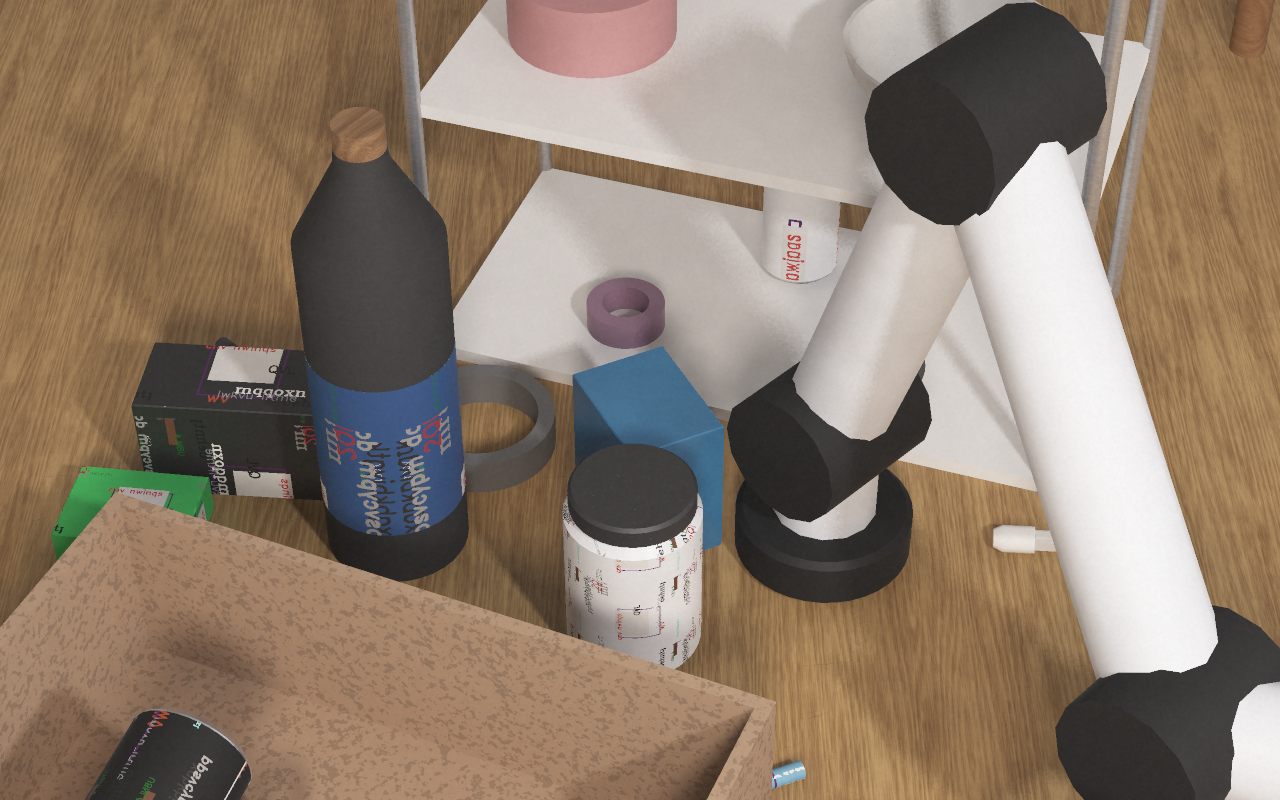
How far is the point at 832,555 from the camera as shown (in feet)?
4.732

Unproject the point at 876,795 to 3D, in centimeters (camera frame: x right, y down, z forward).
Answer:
(13.3, 22.2, 135.0)

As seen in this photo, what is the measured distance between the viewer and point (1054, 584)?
1472 mm

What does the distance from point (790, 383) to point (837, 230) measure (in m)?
0.287

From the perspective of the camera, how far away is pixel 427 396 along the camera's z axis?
1.390 metres

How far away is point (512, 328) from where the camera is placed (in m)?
1.642

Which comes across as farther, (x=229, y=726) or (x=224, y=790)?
(x=229, y=726)

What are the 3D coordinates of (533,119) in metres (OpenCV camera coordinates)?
(-0.066, -0.173, 1.487)

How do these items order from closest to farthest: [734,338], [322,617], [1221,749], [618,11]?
1. [1221,749]
2. [322,617]
3. [618,11]
4. [734,338]

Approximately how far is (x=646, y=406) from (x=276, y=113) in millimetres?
544

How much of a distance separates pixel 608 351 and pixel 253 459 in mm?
258

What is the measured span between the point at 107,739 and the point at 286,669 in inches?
4.29

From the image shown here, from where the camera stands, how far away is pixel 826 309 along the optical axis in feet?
4.421

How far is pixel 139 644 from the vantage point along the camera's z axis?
1.420 metres

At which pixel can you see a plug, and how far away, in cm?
(1021, 539), 148.3 cm

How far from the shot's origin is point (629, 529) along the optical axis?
1.333 meters

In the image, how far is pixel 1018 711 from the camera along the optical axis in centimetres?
139.6

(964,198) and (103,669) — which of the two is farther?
(103,669)
